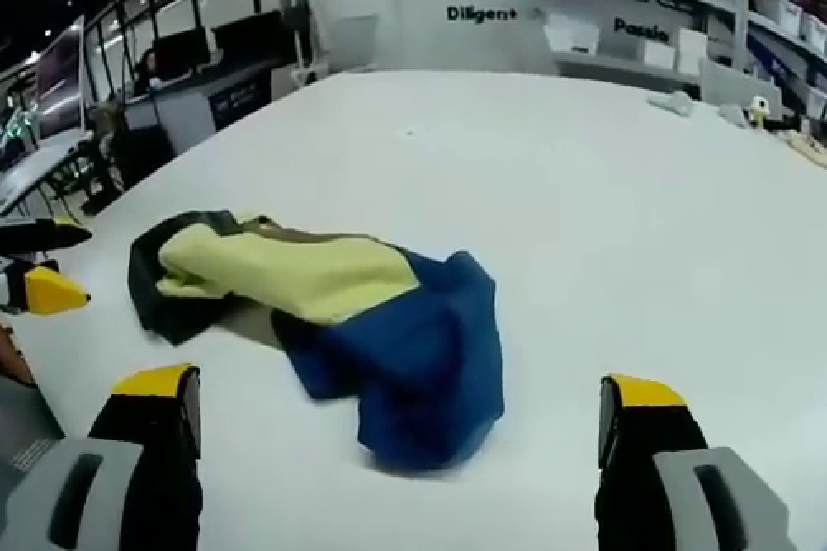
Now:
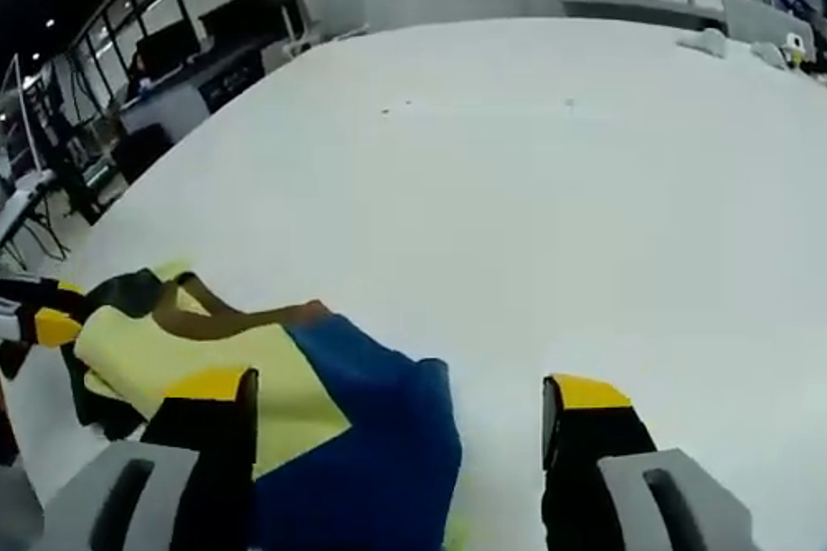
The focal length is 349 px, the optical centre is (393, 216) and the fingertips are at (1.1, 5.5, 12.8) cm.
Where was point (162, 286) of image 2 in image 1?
[242, 223]
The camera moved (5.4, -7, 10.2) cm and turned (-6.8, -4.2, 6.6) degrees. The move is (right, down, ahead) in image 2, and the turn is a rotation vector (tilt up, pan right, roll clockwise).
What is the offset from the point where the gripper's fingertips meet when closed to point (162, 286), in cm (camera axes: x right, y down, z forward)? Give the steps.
Same point in image 1: (242, 223)
Lens distortion: too large to triangulate
Depth ≈ 22.4 cm
Right of the camera ≈ -17.9 cm
Down from the camera ≈ 5.4 cm
From the fingertips = (right, down, depth) − fingertips = (-17.9, 5.4, 22.4) − (1.1, 5.5, 12.8) = (-19.0, -0.1, 9.6) cm
Between the fingers? no
